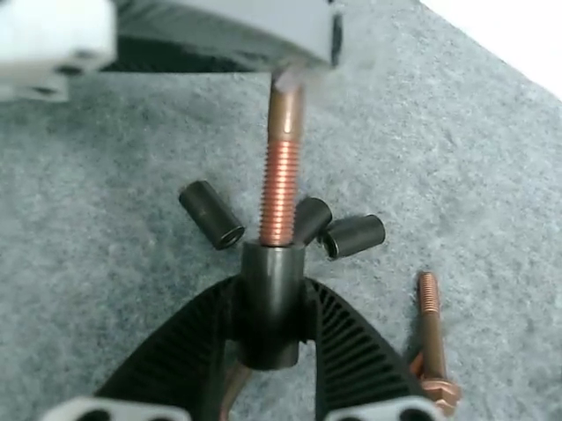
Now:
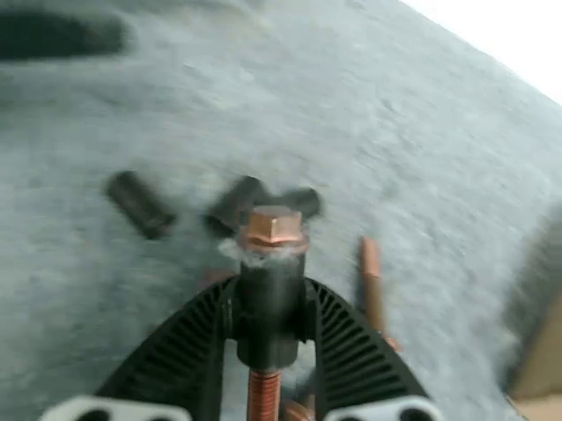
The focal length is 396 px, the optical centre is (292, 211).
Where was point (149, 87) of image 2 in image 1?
[226, 102]
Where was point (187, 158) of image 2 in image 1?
[256, 173]
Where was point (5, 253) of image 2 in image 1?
[85, 247]
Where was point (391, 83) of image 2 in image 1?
[456, 117]
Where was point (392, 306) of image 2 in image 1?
[449, 346]
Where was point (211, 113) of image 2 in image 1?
hidden
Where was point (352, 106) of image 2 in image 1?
[417, 137]
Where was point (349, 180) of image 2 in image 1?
[411, 212]
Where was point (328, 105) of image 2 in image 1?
[393, 134]
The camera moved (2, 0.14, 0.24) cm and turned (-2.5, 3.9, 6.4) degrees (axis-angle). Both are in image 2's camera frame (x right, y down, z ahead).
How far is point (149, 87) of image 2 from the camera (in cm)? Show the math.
Match in image 1: (226, 102)
Lens distortion: small
Corrected for the turn = (226, 102) rotated by (2.5, -3.9, -6.4) degrees = (184, 91)
Parallax in x = 184 - 149 = 35 px
Pixels from centre = 184 - 292 = -108 px
Depth = (focal length × move right - pixels from centre × move ahead) / parallax = (396 × 2 - (-108) × 0.24) / 35 = (792 - (-25.92)) / 35 = 817.92 / 35 = 23.4 cm
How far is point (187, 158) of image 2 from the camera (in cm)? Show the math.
Match in image 1: (256, 173)
Lens distortion: small
Corrected for the turn = (256, 173) rotated by (2.5, -3.9, -6.4) degrees = (223, 161)
Parallax in x = 223 - 187 = 36 px
Pixels from centre = 223 - 292 = -69 px
Depth = (focal length × move right - pixels from centre × move ahead) / parallax = (396 × 2 - (-69) × 0.24) / 36 = (792 - (-16.56)) / 36 = 808.56 / 36 = 22.5 cm
